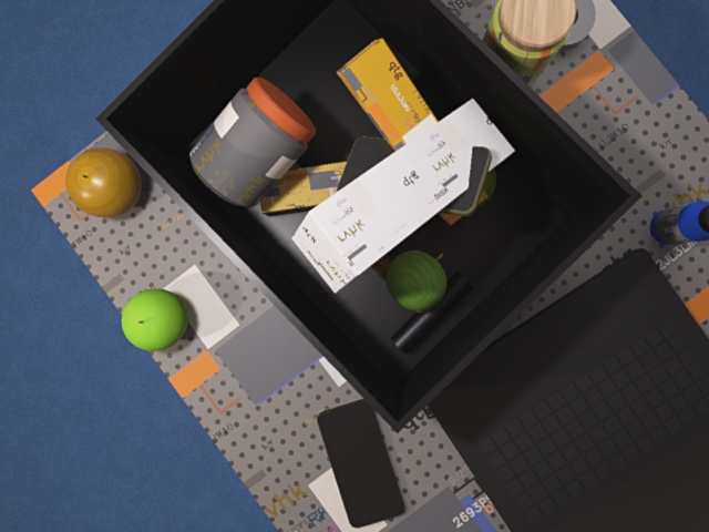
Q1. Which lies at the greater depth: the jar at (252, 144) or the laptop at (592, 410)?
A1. laptop

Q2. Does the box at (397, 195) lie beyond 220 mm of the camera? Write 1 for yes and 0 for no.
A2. 1

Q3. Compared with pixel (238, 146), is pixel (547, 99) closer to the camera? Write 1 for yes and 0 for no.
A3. 0

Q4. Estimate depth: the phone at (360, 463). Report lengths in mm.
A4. 644

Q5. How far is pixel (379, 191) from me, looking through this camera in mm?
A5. 459

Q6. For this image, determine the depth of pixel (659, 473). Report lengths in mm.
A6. 598

